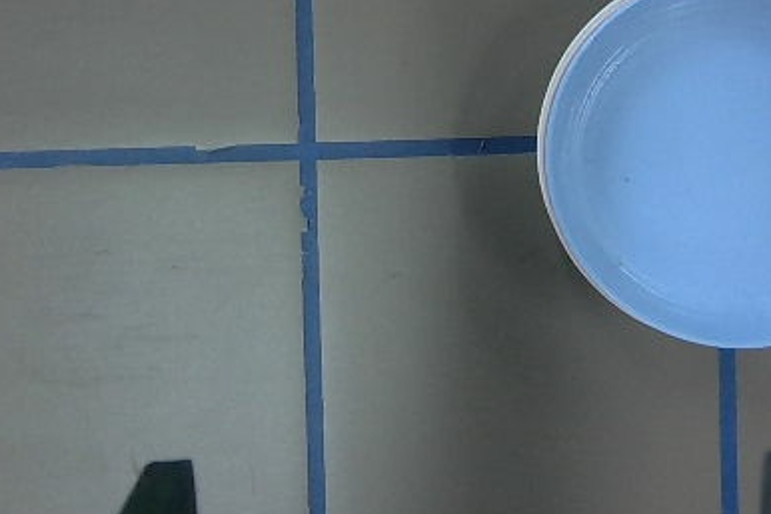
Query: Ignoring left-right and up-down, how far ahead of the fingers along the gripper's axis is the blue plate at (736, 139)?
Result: 378 millimeters
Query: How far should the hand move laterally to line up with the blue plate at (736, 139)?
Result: Right 181 millimeters
